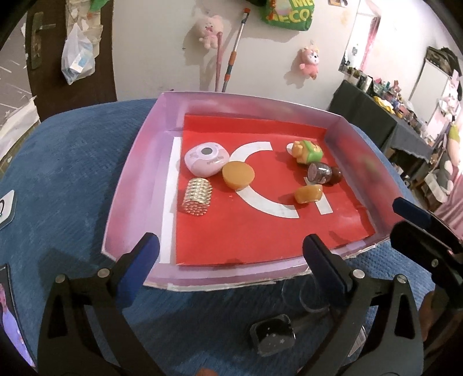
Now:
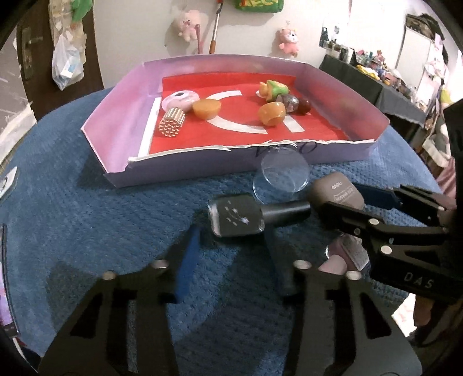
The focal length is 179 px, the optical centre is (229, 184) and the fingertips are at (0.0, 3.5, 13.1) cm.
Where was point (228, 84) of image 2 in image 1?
[257, 132]
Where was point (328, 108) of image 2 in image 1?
[352, 168]
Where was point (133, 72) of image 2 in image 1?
[153, 110]
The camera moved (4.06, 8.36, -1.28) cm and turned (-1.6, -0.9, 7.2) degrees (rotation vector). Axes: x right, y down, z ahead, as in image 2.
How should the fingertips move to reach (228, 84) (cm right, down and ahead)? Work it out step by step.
Match in image 1: (257, 132)
Lens distortion: too large to triangulate
Depth by eye ≈ 28.8 cm
Right of the camera ≈ -0.2 cm
Down from the camera ≈ -18.2 cm
Offset = (right, down, depth) - fingertips = (-0.2, -18.2, 28.8) - (0.0, 3.5, 13.1) = (-0.2, -21.7, 15.7) cm
If I closed now, would that point be between the fingertips? no
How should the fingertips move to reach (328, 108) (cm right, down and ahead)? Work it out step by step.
Match in image 1: (352, 168)
Lens distortion: too large to triangulate
Depth by eye ≈ 25.7 cm
Right of the camera ≈ 17.1 cm
Down from the camera ≈ -13.2 cm
Offset = (right, down, depth) - fingertips = (17.1, -13.2, 25.7) - (0.0, 3.5, 13.1) = (17.1, -16.7, 12.6) cm
If I closed now, would that point be between the fingertips? no
